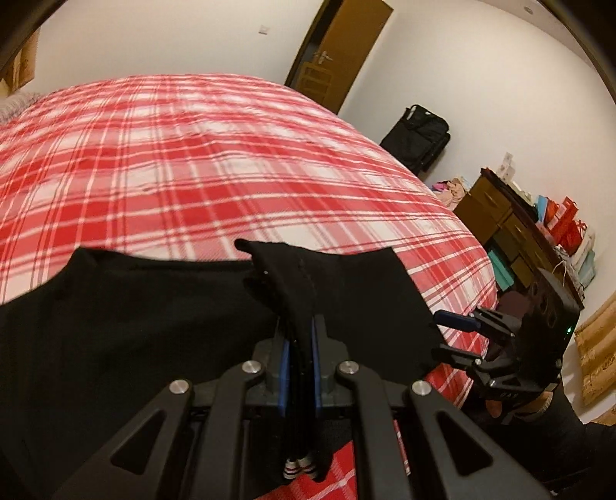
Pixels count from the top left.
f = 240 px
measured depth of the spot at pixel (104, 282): 5.6in
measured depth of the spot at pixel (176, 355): 5.7in
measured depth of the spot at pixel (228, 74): 40.0in
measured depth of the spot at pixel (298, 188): 14.1in
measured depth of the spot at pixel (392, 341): 9.3in
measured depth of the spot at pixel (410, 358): 9.1in
